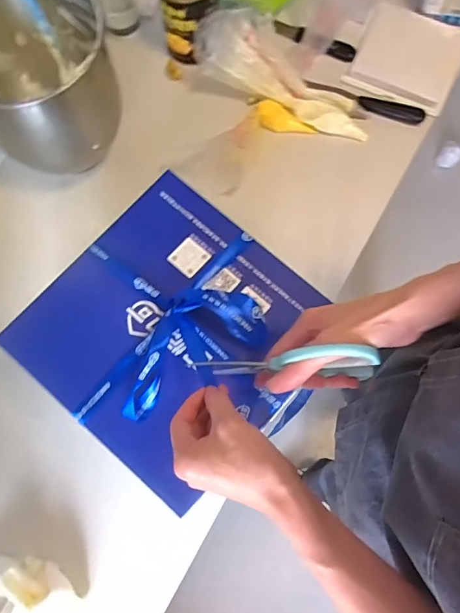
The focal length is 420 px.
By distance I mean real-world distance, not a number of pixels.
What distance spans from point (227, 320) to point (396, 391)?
0.672ft

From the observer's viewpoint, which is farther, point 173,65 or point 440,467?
point 173,65

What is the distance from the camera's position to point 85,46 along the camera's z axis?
744mm

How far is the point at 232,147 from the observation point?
28.67 inches

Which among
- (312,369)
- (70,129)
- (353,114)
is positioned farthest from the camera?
(353,114)

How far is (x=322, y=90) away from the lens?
0.812 metres

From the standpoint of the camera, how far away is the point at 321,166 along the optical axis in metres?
0.817

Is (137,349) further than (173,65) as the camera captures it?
No

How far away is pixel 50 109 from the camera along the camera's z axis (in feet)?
2.007

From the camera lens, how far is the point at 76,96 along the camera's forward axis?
0.632m

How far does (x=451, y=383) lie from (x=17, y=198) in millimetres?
691

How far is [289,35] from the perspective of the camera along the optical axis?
0.876 meters

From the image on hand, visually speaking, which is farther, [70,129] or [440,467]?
[70,129]

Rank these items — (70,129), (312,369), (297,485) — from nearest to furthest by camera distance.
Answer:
(297,485) → (312,369) → (70,129)

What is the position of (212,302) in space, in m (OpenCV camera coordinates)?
(-0.018, 0.000, 0.449)

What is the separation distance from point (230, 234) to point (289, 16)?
587 millimetres

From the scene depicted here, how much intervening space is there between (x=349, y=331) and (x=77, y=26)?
0.651 m

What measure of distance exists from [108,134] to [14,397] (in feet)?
1.462

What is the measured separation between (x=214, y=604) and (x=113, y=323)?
3.440ft

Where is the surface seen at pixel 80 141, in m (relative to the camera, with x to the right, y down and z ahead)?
(-0.220, -0.234, 0.658)

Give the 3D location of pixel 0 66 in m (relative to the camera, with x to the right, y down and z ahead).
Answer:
(-0.363, -0.369, 0.729)

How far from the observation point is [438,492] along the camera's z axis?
27.5 cm

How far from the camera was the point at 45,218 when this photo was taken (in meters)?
0.726
